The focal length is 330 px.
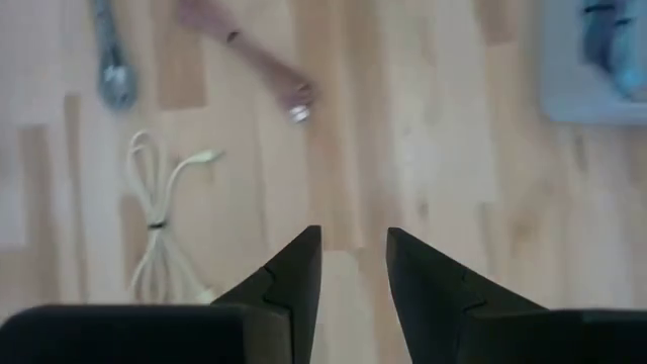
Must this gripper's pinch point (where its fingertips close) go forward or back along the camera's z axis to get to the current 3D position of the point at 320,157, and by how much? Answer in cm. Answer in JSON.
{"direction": "forward", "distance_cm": 19.8}

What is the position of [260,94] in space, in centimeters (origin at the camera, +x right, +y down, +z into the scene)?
(-6.0, -8.3, 31.2)

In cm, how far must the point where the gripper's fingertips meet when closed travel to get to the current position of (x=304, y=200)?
19.7

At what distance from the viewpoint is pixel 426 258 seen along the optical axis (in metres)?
0.080

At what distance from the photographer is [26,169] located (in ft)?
0.996

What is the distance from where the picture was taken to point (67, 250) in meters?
0.297

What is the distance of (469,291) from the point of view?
6.4cm

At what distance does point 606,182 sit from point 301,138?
28.9 centimetres

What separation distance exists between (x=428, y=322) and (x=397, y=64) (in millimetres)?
286

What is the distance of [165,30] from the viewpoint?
1.037ft

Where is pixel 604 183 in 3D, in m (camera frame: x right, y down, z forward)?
(0.263, 0.001, 0.306)

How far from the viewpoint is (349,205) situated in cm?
30.4

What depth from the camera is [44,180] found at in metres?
0.303

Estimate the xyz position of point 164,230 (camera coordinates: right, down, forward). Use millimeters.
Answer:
(-146, 44, 300)

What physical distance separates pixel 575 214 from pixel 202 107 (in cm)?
36.4

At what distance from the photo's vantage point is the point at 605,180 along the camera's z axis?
0.307 m

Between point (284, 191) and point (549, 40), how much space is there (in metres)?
0.274

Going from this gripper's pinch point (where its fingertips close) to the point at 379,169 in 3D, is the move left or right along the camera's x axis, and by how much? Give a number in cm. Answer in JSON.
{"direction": "right", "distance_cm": 4.1}

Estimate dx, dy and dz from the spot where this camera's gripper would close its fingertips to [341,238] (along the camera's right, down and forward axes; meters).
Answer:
(0.005, 0.033, 0.192)

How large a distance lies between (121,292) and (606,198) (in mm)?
454

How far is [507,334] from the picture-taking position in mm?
47

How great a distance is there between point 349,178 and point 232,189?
0.109 m
